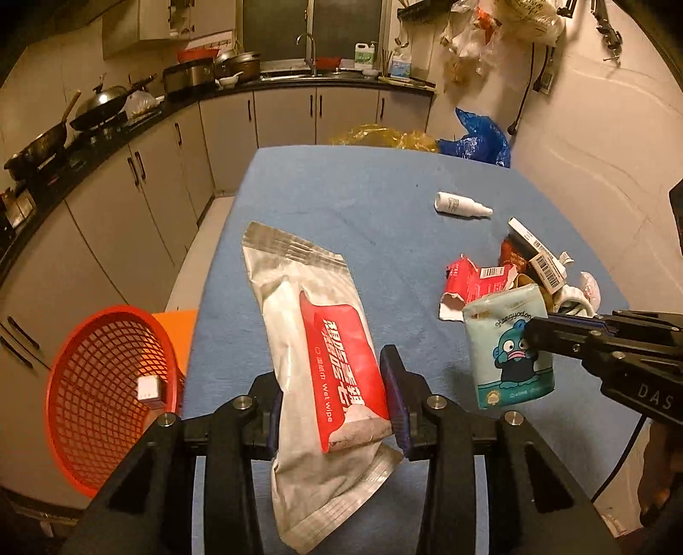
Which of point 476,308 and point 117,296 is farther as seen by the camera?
point 117,296

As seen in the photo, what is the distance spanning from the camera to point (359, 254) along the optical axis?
0.962 feet

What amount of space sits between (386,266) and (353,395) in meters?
0.21

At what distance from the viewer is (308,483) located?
0.232 feet

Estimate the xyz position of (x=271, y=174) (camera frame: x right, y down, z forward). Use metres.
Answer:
(-0.117, -0.188, 0.413)

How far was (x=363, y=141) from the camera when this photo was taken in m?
0.98

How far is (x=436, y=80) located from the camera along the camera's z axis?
1.13m

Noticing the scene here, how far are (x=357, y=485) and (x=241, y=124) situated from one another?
5.637 ft

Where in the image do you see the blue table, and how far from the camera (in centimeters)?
(342, 201), 36.5 centimeters

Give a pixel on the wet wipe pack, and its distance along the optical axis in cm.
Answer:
(325, 354), 9.3 cm

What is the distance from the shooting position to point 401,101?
4.182 feet

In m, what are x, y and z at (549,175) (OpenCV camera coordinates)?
(0.651, -0.338, 0.571)

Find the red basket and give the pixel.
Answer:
[77, 410]

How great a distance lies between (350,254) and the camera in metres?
0.29

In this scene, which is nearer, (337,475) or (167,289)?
(337,475)

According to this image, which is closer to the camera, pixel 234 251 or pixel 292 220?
pixel 234 251

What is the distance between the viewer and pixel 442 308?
246 millimetres

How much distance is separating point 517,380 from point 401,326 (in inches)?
4.72

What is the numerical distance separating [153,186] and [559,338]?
4.250ft

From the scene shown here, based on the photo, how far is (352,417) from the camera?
83 mm
